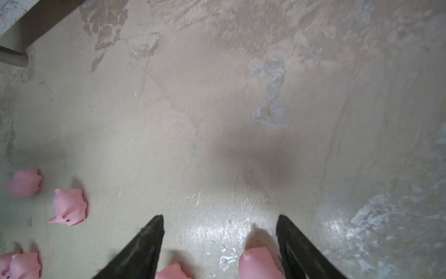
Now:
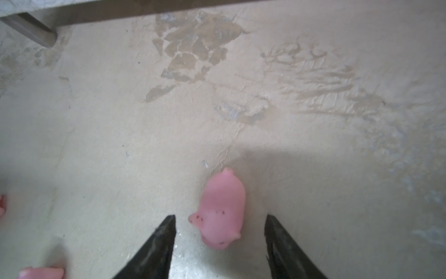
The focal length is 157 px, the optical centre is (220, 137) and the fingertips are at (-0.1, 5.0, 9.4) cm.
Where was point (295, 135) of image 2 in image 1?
[177, 48]
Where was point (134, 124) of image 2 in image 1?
[90, 90]
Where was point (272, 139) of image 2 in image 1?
[165, 58]
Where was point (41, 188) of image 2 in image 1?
[56, 155]
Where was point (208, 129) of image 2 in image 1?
[130, 71]
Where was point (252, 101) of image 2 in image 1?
[149, 38]
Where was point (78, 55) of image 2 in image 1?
[44, 62]
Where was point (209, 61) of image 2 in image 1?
[119, 24]
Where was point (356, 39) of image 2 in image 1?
out of view
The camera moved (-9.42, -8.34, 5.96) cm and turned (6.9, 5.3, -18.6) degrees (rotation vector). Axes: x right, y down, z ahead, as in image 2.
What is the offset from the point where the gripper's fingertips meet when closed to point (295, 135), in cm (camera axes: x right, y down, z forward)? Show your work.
Same point in image 1: (177, 48)
Lens distortion: small
With the camera's turn undone = (177, 48) rotated by (-6.9, -5.3, 18.6) degrees = (191, 59)
Disparity in x = 191 - 295 = -104 px
Pixels from centre = 191 - 220 = -29 px
Depth = (focal length × move right - pixels from centre × move ahead) / disparity = (157 × (-9.42) - (-29) × 5.96) / (-104) = (-1478.94 - (-172.84)) / (-104) = -1306.1 / (-104) = 12.6 cm
Right of the camera = (x - centre x) × depth / focal length = (295 - 220) × 12.6 / 157 = 6.0 cm
Down from the camera = (y - centre y) × depth / focal length = (135 - 137) × 12.6 / 157 = -0.2 cm
Offset = (right, down, depth) - fingertips = (6.0, -0.2, 12.6) - (-0.1, 5.0, 9.4) = (6.1, -5.2, 3.2) cm
If I closed now, would that point be between the fingertips? no
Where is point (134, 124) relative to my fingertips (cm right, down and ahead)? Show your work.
Same point in image 1: (90, 90)
Lens distortion: small
With the camera's turn undone = (90, 90) rotated by (-6.9, -5.3, 18.6) degrees = (91, 65)
Disparity in y = 65 - 124 = -59 px
Pixels from centre = 65 - 137 = -72 px
Depth = (focal length × move down - pixels from centre × move ahead) / disparity = (157 × (-8.34) - (-72) × 5.96) / (-59) = (-1309.38 - (-429.12)) / (-59) = -880.26 / (-59) = 14.9 cm
Right of the camera = (x - centre x) × depth / focal length = (134 - 220) × 14.9 / 157 = -8.2 cm
Down from the camera = (y - centre y) × depth / focal length = (124 - 137) × 14.9 / 157 = -1.2 cm
Offset = (right, down, depth) - fingertips = (-8.2, -1.2, 14.9) - (-0.1, 5.0, 9.4) = (-8.1, -6.2, 5.5) cm
If I closed now, would that point be between the fingertips? no
